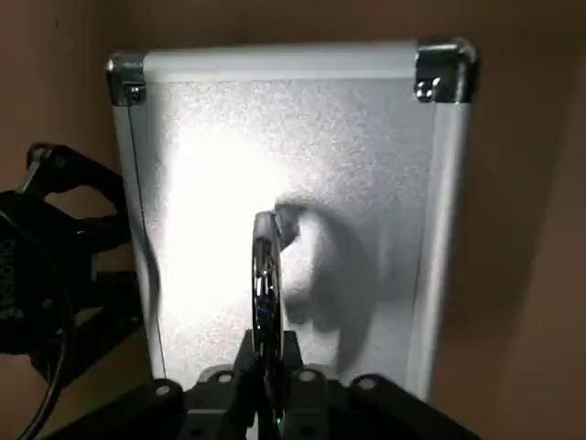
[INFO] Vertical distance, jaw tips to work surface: 6.9 in
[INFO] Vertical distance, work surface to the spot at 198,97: 5.6 in
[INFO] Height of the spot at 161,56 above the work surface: 5.7 in
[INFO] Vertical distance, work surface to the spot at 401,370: 5.3 in
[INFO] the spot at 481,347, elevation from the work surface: 0.0 in
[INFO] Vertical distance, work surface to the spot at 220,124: 5.6 in
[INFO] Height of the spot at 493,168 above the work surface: 0.0 in
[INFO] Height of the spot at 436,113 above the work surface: 5.2 in
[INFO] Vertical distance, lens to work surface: 11.8 in
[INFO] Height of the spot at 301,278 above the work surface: 5.5 in
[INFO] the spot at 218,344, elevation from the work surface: 5.6 in
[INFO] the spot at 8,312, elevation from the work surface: 7.4 in
